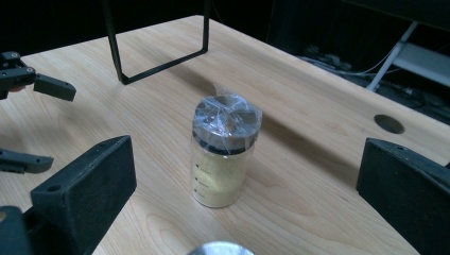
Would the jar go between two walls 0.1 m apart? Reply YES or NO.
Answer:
YES.
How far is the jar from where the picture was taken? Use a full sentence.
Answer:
As far as I can tell, the jar is 0.184 m from the camera.
